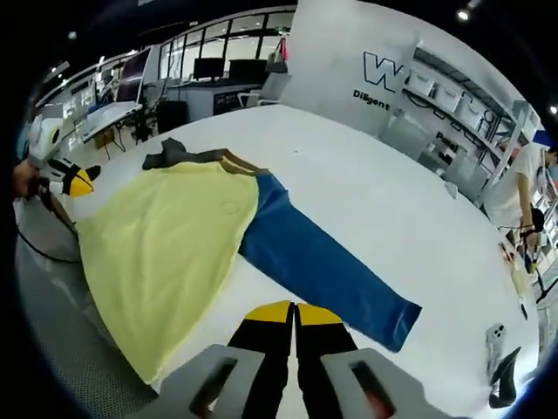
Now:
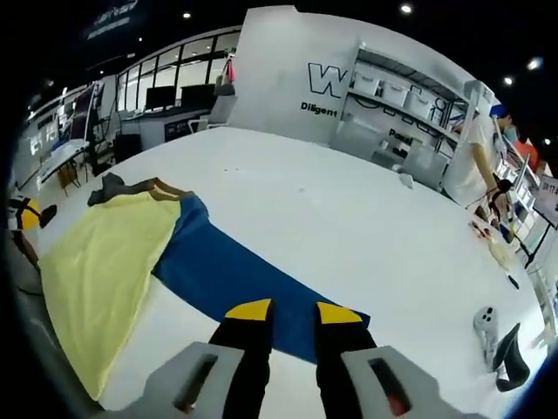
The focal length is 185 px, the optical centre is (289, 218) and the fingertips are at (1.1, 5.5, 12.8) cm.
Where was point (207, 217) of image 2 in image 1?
[288, 199]
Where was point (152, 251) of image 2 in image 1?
[238, 227]
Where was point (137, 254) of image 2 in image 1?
[215, 227]
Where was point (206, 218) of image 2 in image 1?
[287, 200]
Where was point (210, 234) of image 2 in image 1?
[294, 216]
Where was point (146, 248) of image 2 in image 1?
[228, 222]
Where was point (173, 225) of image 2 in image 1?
[256, 202]
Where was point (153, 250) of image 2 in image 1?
[240, 225]
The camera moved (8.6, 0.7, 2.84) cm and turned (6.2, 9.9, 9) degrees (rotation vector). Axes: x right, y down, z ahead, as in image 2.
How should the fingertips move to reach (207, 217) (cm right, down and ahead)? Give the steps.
Match in image 1: (288, 199)
Lens distortion: too large to triangulate
Depth by eye ~ 31.3 cm
Right of the camera ~ -15.0 cm
Down from the camera ~ -0.2 cm
From the fingertips = (right, down, depth) - fingertips = (-15.0, -0.2, 31.3) - (1.1, 5.5, 12.8) = (-16.1, -5.7, 18.5) cm
Between the fingers? no
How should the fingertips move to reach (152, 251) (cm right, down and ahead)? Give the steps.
Match in image 1: (238, 227)
Lens distortion: too large to triangulate
Depth by eye ~ 22.4 cm
Right of the camera ~ -21.2 cm
Down from the camera ~ 5.1 cm
From the fingertips = (right, down, depth) - fingertips = (-21.2, 5.1, 22.4) - (1.1, 5.5, 12.8) = (-22.3, -0.4, 9.6) cm
Between the fingers? no
